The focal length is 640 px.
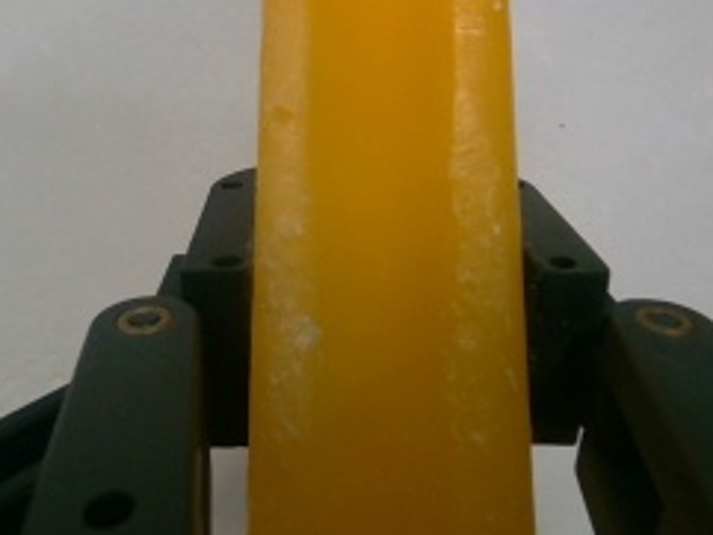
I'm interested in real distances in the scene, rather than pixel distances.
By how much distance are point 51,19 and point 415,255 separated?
14.3 cm

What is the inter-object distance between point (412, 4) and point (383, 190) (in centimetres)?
2.5

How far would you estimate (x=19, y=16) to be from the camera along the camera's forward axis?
165 mm

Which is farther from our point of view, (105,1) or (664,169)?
(664,169)

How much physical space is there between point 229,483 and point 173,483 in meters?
0.104

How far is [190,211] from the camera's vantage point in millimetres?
165

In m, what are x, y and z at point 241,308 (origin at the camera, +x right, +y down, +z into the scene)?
(-0.015, 0.005, 0.082)

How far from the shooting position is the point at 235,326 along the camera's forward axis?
3.26 inches

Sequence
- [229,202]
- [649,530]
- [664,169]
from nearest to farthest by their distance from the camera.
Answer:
[649,530], [229,202], [664,169]

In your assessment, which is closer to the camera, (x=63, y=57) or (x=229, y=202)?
(x=229, y=202)

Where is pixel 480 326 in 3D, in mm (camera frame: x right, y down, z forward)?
(14, 7, 76)

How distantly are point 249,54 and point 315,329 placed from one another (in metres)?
0.123

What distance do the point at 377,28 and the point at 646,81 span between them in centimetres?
14.6

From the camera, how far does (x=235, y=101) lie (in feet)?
0.565

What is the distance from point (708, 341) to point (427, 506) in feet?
0.120

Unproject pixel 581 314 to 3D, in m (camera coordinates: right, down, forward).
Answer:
(0.028, 0.006, 0.082)

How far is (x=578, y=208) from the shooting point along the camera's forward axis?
0.184 m

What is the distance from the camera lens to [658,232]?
0.615 feet

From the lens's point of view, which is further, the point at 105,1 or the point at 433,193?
the point at 105,1

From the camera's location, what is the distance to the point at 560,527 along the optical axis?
0.169 meters

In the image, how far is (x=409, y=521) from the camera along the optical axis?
72 millimetres

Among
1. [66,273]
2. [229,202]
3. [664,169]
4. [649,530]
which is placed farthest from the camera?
[664,169]

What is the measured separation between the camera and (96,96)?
0.543 ft
